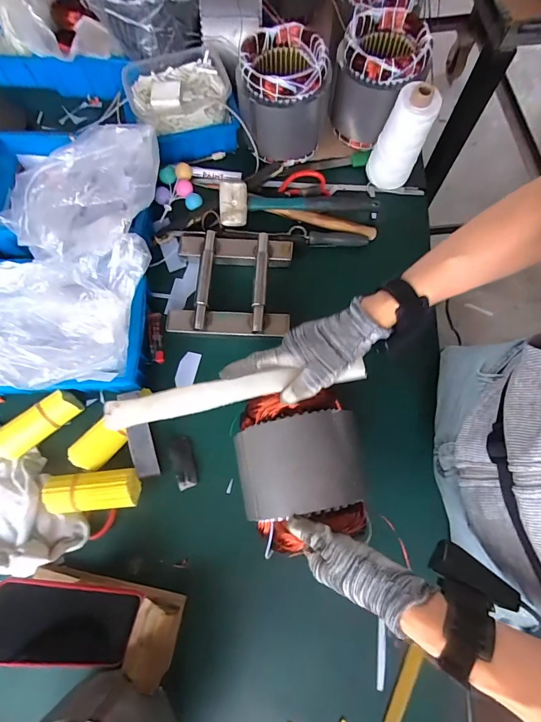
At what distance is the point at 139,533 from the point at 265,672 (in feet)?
0.796

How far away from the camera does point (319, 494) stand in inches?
15.76

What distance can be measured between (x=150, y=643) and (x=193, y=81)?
0.835 meters

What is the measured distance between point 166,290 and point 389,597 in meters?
0.533

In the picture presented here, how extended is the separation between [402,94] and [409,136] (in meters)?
0.060

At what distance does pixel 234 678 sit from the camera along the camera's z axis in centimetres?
47.6

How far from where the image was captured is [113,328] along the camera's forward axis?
1.636 ft

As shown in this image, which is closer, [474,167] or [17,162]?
[17,162]

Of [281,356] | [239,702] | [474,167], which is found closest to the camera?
[281,356]

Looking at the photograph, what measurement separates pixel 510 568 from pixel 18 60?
108.8 cm

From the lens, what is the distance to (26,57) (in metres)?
0.698

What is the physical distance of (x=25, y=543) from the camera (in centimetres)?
49.5

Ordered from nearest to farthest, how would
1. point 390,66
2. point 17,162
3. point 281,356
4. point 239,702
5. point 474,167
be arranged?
1. point 281,356
2. point 239,702
3. point 390,66
4. point 17,162
5. point 474,167

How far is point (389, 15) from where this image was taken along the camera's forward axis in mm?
603

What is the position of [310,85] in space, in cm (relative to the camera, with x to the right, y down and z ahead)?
(6.0, -41.9, 56.4)

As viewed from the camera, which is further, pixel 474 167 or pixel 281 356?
pixel 474 167

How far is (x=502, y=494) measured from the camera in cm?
34.8

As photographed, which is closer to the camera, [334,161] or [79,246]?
[79,246]

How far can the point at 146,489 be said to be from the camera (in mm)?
537

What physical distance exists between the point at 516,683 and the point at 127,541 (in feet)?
1.489

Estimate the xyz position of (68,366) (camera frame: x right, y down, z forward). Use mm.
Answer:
(-259, 7, 475)

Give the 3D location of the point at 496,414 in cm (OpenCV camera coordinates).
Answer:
(22.7, 5.4, 37.4)

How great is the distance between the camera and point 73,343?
53.9 cm
